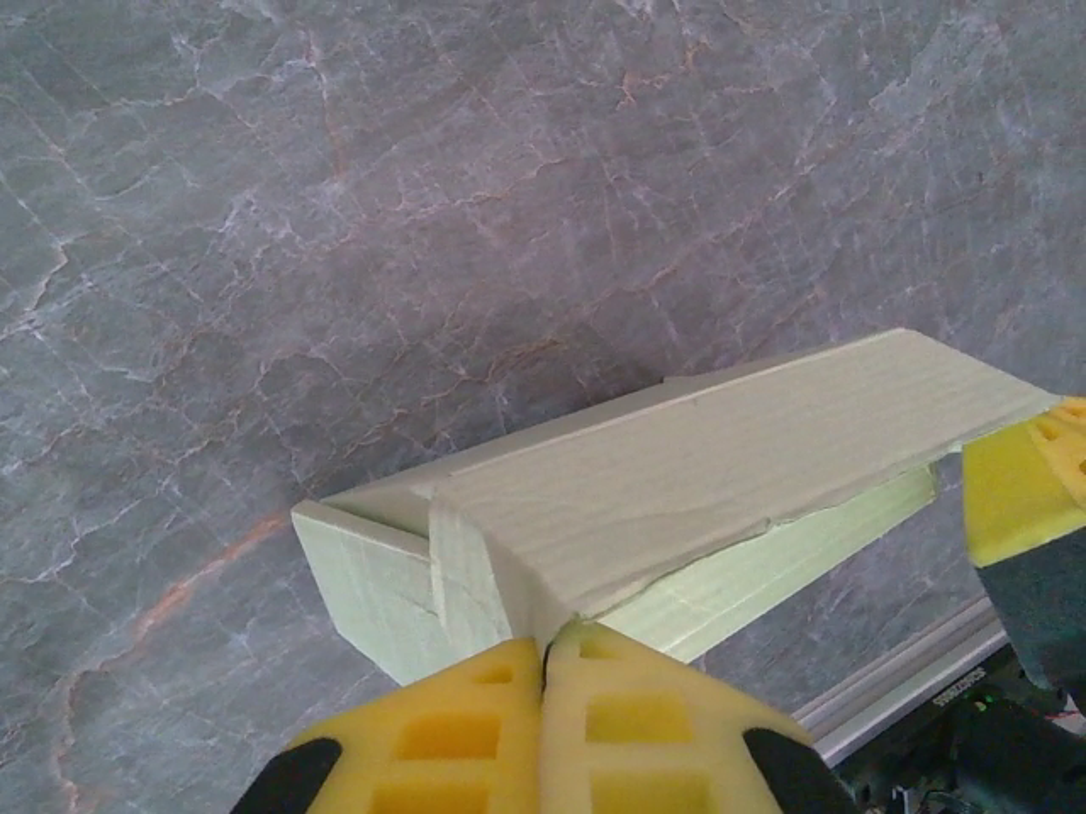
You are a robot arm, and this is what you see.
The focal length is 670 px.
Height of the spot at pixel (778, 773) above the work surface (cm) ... 18.1
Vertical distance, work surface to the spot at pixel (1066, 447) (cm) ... 13.6
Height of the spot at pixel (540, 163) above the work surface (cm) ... 0.0
